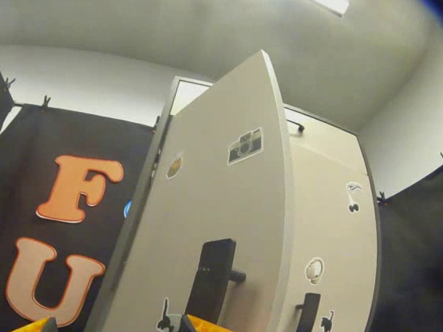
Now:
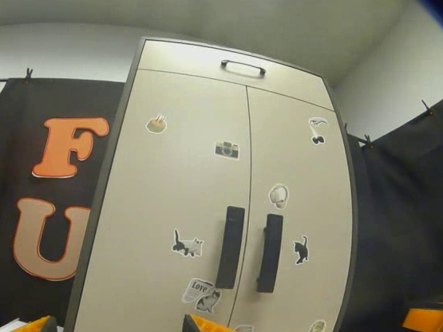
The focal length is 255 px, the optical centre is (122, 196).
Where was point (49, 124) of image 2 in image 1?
[60, 160]
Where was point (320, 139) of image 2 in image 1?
[355, 207]
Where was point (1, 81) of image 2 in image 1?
[16, 105]
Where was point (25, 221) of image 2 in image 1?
[22, 261]
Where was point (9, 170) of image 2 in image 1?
[11, 204]
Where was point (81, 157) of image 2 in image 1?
[90, 202]
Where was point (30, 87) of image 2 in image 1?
[46, 117]
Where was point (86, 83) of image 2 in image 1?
[106, 120]
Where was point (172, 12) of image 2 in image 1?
[198, 53]
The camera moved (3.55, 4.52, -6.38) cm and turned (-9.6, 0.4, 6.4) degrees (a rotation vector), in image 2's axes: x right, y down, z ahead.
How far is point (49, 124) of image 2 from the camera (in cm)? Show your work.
Same point in image 1: (60, 160)
Lens distortion: too large to triangulate
Estimated depth ~ 97.7 cm
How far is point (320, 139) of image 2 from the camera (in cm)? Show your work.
Same point in image 1: (355, 207)
Lens distortion: too large to triangulate
Estimated depth ~ 40.1 cm
